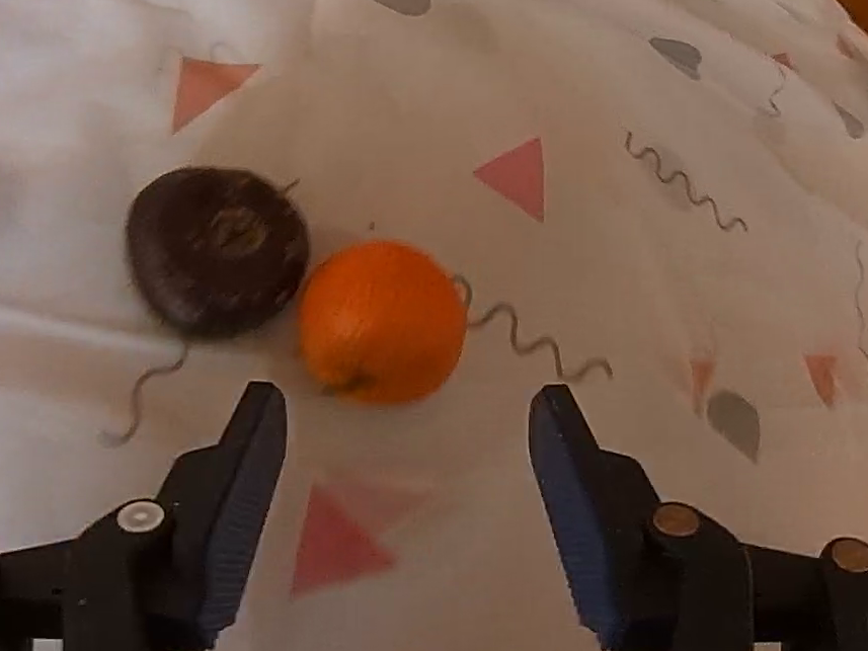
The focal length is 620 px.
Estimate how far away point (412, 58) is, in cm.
20.6
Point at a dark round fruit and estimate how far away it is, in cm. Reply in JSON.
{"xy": [216, 239], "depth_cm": 13.5}
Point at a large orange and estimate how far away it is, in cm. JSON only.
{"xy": [379, 313], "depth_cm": 13.2}
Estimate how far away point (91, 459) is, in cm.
12.1
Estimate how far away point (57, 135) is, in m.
0.152
